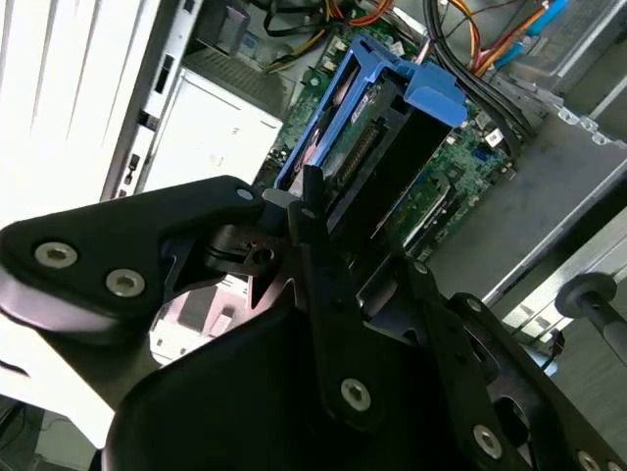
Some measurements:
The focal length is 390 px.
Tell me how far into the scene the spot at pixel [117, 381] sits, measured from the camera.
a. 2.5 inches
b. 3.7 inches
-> a.
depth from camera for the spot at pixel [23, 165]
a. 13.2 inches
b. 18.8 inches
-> b.
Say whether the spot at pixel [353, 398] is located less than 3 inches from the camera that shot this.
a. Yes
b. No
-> a.
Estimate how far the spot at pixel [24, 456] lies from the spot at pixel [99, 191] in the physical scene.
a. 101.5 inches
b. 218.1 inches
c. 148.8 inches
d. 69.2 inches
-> a.
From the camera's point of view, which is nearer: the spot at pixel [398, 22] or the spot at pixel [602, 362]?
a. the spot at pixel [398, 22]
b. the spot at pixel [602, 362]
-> a.
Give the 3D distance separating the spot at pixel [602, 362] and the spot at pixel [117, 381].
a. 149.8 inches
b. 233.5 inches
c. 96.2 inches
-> c.
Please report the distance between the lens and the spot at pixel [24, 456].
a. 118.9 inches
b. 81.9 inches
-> b.
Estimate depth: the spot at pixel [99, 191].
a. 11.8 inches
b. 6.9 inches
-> a.
